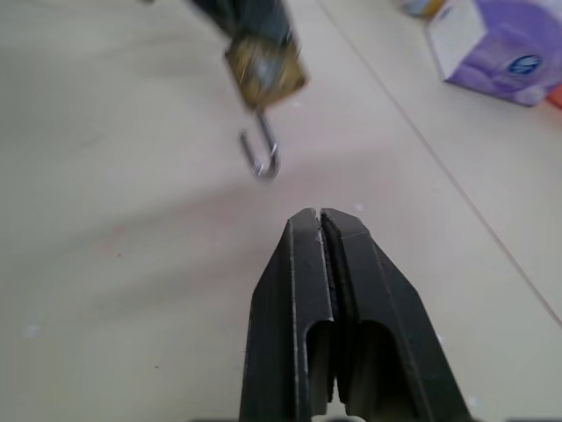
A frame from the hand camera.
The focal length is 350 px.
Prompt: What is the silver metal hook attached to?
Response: The hook is attached to the end of a gold-coloured block.

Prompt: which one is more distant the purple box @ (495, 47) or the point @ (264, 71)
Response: purple box

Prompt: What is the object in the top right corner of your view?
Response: a purple and white package

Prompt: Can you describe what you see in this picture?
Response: Your dark gripper fingers point over a pale surface towards a blurry gold-coloured piece with a metal hook, with a purple and white package and other items at the top right.

